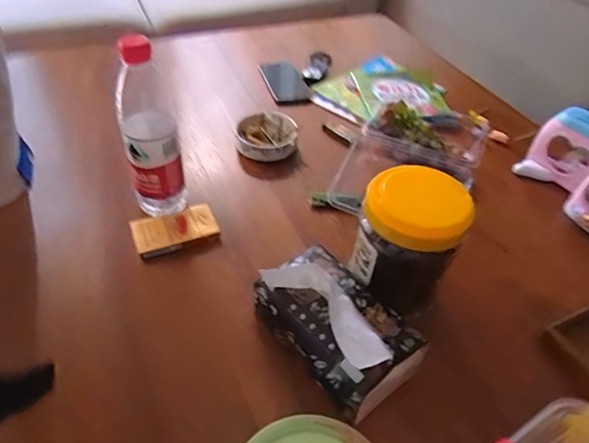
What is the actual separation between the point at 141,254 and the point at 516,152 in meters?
0.550

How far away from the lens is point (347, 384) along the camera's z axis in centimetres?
38.3

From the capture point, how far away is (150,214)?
56.9 centimetres

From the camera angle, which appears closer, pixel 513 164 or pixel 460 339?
pixel 460 339

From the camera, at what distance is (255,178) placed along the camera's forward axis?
0.646 meters

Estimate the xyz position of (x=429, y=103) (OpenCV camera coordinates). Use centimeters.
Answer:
(23.0, -20.0, 77.2)

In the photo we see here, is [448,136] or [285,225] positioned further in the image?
[448,136]

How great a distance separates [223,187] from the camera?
24.60 inches

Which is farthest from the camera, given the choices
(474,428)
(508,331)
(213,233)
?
(213,233)

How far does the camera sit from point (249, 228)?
1.868ft

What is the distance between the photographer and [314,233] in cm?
57.2

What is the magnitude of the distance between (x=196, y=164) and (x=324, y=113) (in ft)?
0.796

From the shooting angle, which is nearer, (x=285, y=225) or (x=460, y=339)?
(x=460, y=339)

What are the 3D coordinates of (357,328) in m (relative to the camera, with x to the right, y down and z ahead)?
(0.055, 0.095, 0.398)

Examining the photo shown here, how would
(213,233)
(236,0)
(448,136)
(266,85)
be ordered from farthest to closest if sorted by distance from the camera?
(236,0), (266,85), (448,136), (213,233)

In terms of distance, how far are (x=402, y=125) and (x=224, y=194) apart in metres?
0.281

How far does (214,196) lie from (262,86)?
0.957ft

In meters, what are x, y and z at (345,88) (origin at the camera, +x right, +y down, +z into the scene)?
(0.090, -0.233, 0.792)

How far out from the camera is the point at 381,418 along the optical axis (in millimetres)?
416

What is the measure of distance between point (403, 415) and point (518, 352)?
5.60 inches

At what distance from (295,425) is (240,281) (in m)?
0.169

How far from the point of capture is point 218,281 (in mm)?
514

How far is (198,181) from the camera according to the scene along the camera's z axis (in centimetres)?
63.0
